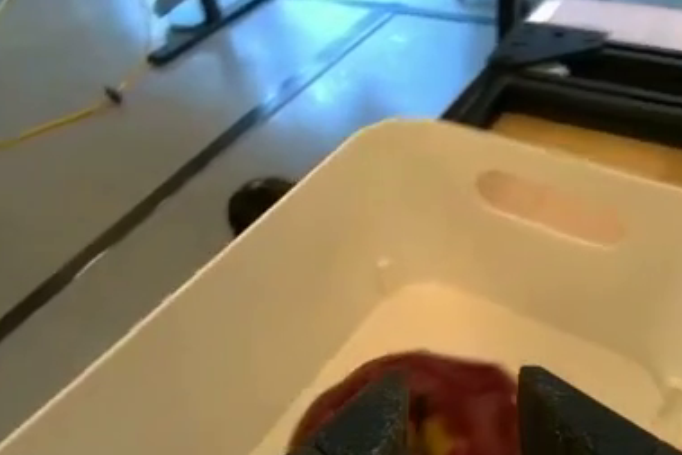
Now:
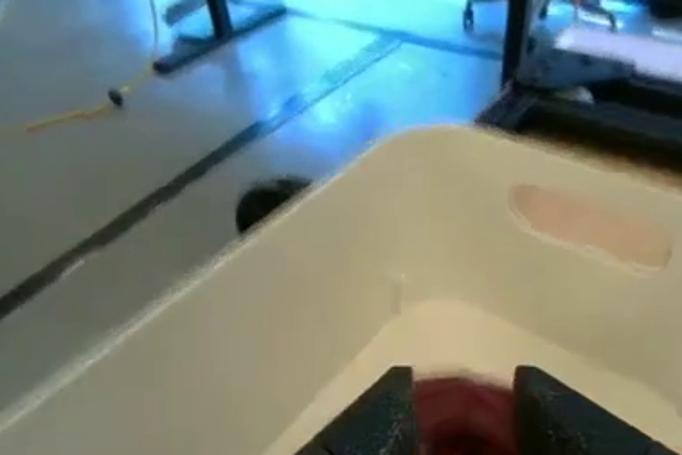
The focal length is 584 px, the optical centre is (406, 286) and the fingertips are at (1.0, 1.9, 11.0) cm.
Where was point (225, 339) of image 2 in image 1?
[217, 340]
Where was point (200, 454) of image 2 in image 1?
[201, 447]
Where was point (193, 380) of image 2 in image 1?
[190, 380]
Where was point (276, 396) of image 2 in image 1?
[271, 384]
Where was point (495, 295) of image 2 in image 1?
[472, 275]
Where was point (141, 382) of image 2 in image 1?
[142, 386]
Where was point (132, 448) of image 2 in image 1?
[137, 446]
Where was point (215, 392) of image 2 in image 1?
[211, 389]
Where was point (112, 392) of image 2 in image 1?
[116, 398]
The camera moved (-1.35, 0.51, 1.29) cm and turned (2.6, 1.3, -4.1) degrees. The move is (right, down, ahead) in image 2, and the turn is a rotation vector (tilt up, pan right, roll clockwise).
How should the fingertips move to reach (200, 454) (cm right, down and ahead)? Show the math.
In image 1: (201, 447)
Lens distortion: small
Without the rotation = (201, 447) rotated by (-2.6, -1.3, 4.1) degrees = (171, 461)
Disparity in x = 171 - 200 = -29 px
Pixels from centre = 171 - 406 = -235 px
Depth = (focal length · move right - pixels from centre · move ahead) / disparity = (584 · (-1.35) - (-235) · 1.29) / (-29) = (-788.4 - (-303.15)) / (-29) = -485.25 / (-29) = 16.7 cm
Right of the camera = (x - centre x) · depth / focal length = (200 - 406) · 16.7 / 584 = -5.9 cm
Down from the camera = (y - centre y) · depth / focal length = (454 - 286) · 16.7 / 584 = 4.8 cm
Offset = (right, down, depth) - fingertips = (-5.9, 4.8, 16.7) - (1.0, 1.9, 11.0) = (-6.9, 2.9, 5.7) cm
Would closing now pinch that exact spot? no
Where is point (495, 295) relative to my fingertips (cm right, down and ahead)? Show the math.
In image 1: (472, 275)
Lens distortion: small
Without the rotation = (472, 275) rotated by (-2.6, -1.3, 4.1) degrees = (458, 306)
Disparity in x = 458 - 495 = -37 px
Pixels from centre = 458 - 406 = 52 px
Depth = (focal length · move right - pixels from centre · move ahead) / disparity = (584 · (-1.35) - 52 · 1.29) / (-37) = (-788.4 - 67.08) / (-37) = -855.48 / (-37) = 23.1 cm
Right of the camera = (x - centre x) · depth / focal length = (495 - 406) · 23.1 / 584 = 3.5 cm
Down from the camera = (y - centre y) · depth / focal length = (295 - 286) · 23.1 / 584 = 0.4 cm
Offset = (right, down, depth) - fingertips = (3.5, 0.4, 23.1) - (1.0, 1.9, 11.0) = (2.5, -1.5, 12.1) cm
Would closing now pinch that exact spot? no
